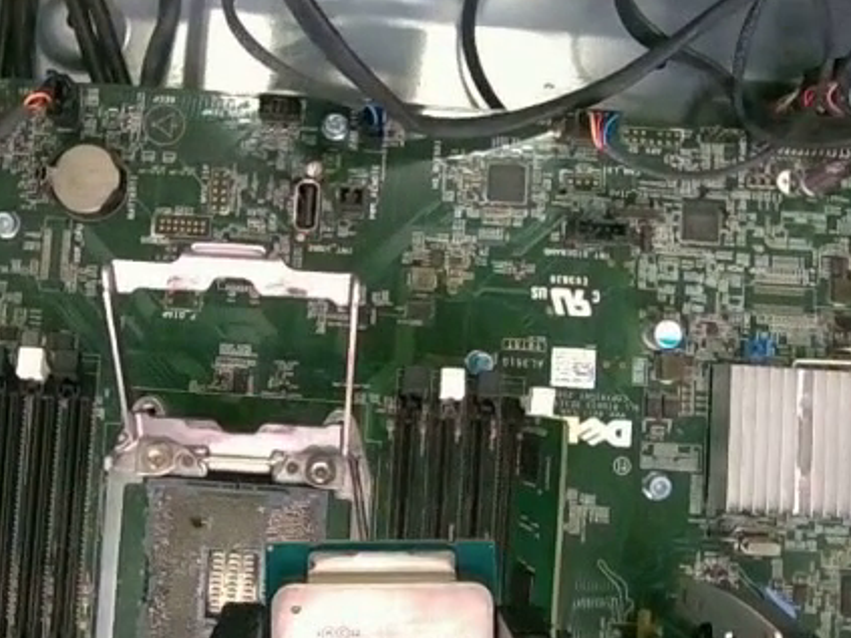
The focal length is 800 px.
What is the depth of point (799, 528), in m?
0.230
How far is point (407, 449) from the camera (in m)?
0.226
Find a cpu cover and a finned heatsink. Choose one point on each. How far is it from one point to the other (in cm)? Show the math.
Cpu cover: pixel (234, 274), depth: about 23.0 cm
Finned heatsink: pixel (795, 437), depth: about 21.9 cm
Difference in the image plane: about 16.3 cm
Depth difference = 23.0 - 21.9 = 1.1 cm
Total distance = sqrt(difference in the image plane^2 + depth difference^2) = sqrt(16.3^2 + 1.1^2) = 16.3 cm
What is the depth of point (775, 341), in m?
0.233
